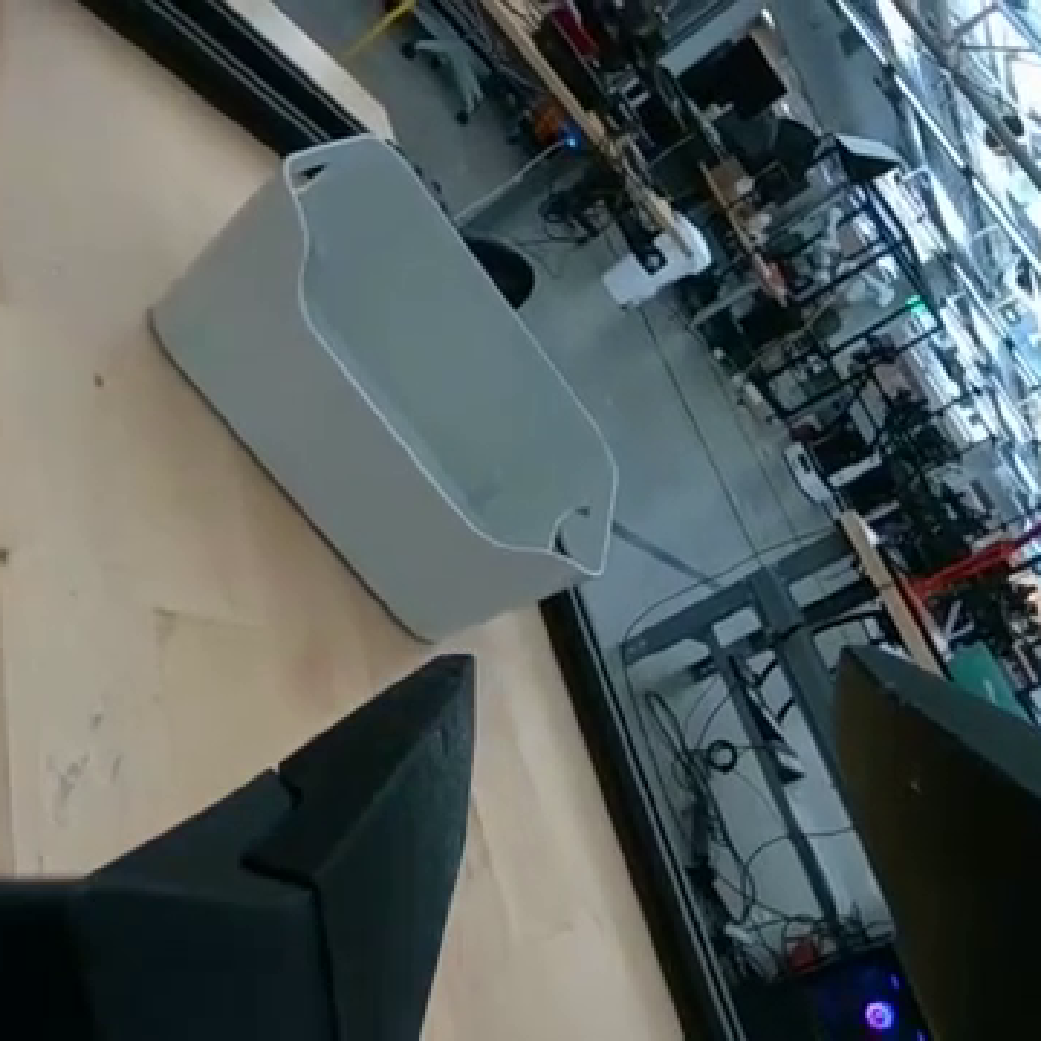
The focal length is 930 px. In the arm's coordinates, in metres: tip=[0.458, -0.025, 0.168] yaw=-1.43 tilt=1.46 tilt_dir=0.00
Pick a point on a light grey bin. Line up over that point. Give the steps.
Light grey bin: at (331, 386)
Where the gripper would land: left of the image
Error right in the image ≈ -0.013 m, ignoring height (the point only appears right of the landing spot because of the viewpoint)
Error up in the image ≈ 0.230 m
Image right, in the arm's axes = (cos(yaw), sin(yaw)) = (cos(-1.43), sin(-1.43)) = (0.140, -0.990)
Image up, in the arm's axes = (-sin(yaw), cos(yaw)) = (0.990, 0.140)
Move = error right × image right + error up × image up = -0.013 × (0.140, -0.990) + 0.230 × (0.990, 0.140) = (0.226, 0.045) m
Target = tip + move = (0.458, -0.025) + (0.226, 0.045) = (0.684, 0.020) m
Length of the move = √(0.226² + 0.045²) = 0.230 m
Lined up already (within 0.02 m)? 0.230 ≥ 0.02, so no
